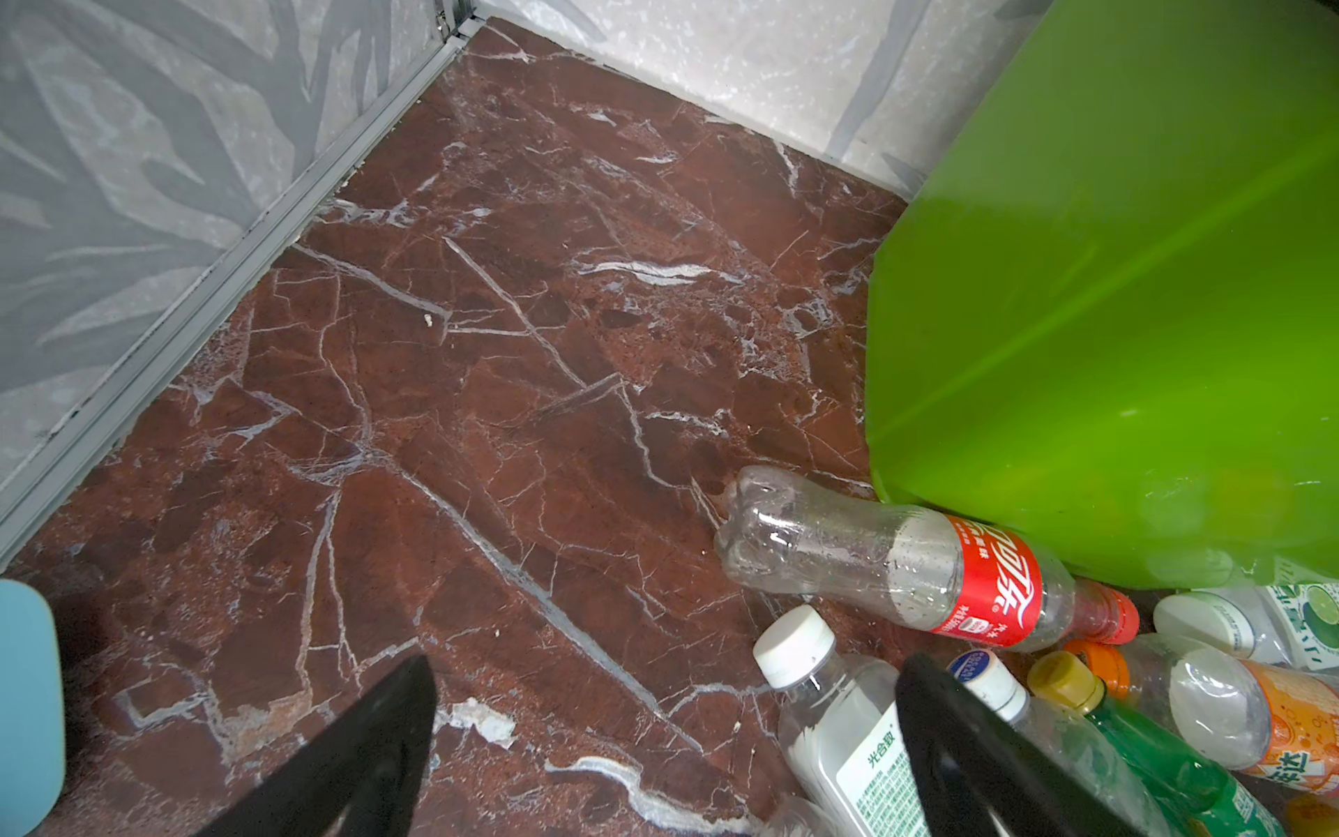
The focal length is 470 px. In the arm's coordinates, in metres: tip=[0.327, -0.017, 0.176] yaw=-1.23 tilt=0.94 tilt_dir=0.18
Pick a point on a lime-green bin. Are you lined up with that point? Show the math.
Lime-green bin: at (1104, 361)
Going straight down, the gripper lands at: (592, 673)
Gap right in the image ≈ 0.171 m
Gap up in the image ≈ 0.096 m
Image right, in the arm's axes = (cos(yaw), sin(yaw)) = (cos(-1.23), sin(-1.23)) = (0.334, -0.942)
Image up, in the arm's axes = (-sin(yaw), cos(yaw)) = (0.942, 0.334)
Move = gap right × image right + gap up × image up = 0.171 × (0.334, -0.942) + 0.096 × (0.942, 0.334) = (0.148, -0.129) m
Goal = tip + move = (0.327, -0.017) + (0.148, -0.129) = (0.475, -0.146) m
Length of the move = √(0.148² + (-0.129)²) = 0.196 m
Lined up (within 0.02 m)? 0.196 ≥ 0.02, so no
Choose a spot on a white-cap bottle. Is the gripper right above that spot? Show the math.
White-cap bottle: at (1071, 742)
Going straight down, the gripper lands at: (592, 673)
Gap right in the image ≈ 0.222 m
Gap up in the image ≈ -0.030 m
Image right, in the arm's axes = (cos(yaw), sin(yaw)) = (cos(-1.23), sin(-1.23)) = (0.334, -0.942)
Image up, in the arm's axes = (-sin(yaw), cos(yaw)) = (0.942, 0.334)
Move = gap right × image right + gap up × image up = 0.222 × (0.334, -0.942) + (-0.030) × (0.942, 0.334) = (0.046, -0.219) m
Goal = tip + move = (0.327, -0.017) + (0.046, -0.219) = (0.373, -0.236) m
Length of the move = √(0.046² + (-0.219)²) = 0.224 m
Lined up (within 0.02 m)? 0.224 ≥ 0.02, so no
